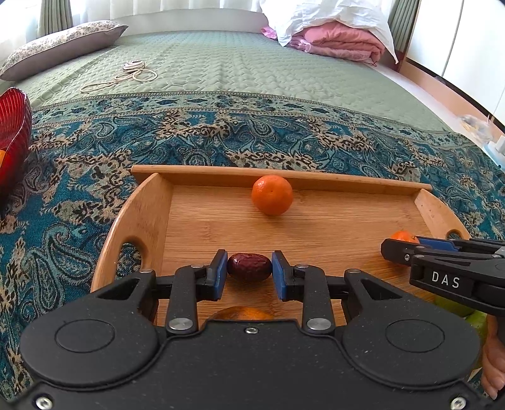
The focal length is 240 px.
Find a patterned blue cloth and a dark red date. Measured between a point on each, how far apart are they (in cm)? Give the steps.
Patterned blue cloth: at (60, 214), depth ≈ 17.7 cm
Dark red date: at (244, 266), depth ≈ 13.6 cm
Difference across the image ≈ 18.7 cm
Depth difference = 17.7 - 13.6 = 4.1 cm
Straight-line distance = √(difference across the image² + depth difference²) = √(18.7² + 4.1²) = 19.1 cm
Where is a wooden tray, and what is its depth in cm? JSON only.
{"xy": [183, 212], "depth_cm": 20.0}
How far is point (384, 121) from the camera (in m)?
0.456
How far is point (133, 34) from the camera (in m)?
1.028
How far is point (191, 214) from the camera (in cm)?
20.1
